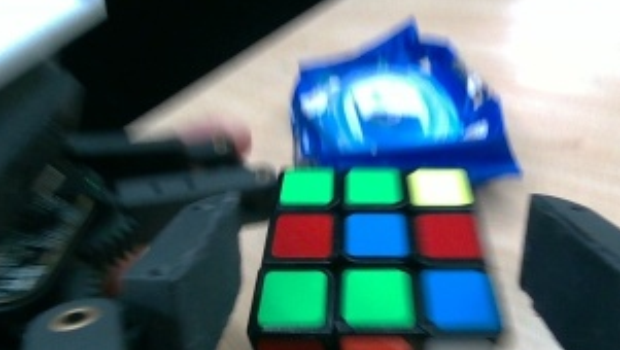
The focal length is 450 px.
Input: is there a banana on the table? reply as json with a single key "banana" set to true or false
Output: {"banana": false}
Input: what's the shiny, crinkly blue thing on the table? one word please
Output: packet
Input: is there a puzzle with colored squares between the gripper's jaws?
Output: yes, there is
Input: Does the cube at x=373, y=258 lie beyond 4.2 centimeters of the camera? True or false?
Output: true
